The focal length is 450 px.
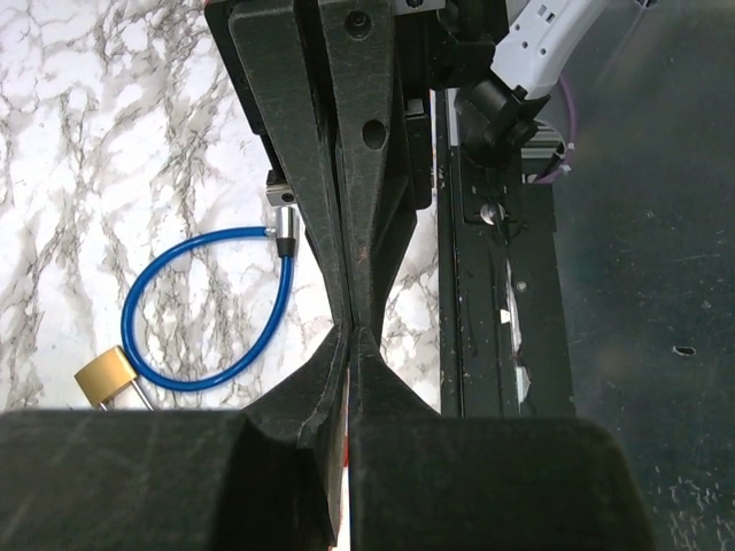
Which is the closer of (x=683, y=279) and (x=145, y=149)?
(x=683, y=279)

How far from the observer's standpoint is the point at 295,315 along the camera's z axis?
534 mm

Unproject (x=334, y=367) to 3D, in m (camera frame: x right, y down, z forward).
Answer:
(-0.008, 0.020, 0.104)

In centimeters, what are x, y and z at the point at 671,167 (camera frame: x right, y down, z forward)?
(39.3, -14.9, 58.2)

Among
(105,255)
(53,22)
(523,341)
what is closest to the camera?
(523,341)

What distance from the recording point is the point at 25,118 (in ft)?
2.013

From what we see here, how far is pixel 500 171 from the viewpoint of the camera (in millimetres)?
571

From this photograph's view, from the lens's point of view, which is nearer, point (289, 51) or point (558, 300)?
point (289, 51)

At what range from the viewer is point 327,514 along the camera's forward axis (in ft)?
0.233

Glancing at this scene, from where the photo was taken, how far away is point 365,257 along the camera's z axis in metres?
0.157

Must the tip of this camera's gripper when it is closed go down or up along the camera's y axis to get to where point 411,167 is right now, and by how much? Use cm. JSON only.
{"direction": "up", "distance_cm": 6.7}

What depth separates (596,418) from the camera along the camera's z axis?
49.7 cm

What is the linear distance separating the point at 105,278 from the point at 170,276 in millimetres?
81

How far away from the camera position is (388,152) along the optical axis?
17.9 cm

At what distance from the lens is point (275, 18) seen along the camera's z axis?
0.135 meters

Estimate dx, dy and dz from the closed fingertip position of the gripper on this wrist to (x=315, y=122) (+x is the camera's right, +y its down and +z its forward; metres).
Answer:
(-0.012, -0.072, 0.001)

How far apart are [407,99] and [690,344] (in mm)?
513

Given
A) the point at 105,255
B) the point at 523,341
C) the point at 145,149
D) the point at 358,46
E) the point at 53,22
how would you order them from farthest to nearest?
1. the point at 53,22
2. the point at 145,149
3. the point at 105,255
4. the point at 523,341
5. the point at 358,46

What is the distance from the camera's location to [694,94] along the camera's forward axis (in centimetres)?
61.1

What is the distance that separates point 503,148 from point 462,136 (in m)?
0.102

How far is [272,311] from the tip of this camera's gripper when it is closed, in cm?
39.6

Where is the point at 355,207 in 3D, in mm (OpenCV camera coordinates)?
(-5, -25, 155)

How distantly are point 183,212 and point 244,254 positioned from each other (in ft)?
0.330

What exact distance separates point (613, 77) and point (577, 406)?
0.455 m

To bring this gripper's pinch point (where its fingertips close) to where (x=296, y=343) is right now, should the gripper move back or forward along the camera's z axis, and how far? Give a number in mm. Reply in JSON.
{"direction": "forward", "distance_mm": 375}

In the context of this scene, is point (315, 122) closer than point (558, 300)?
Yes

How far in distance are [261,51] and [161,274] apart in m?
0.470
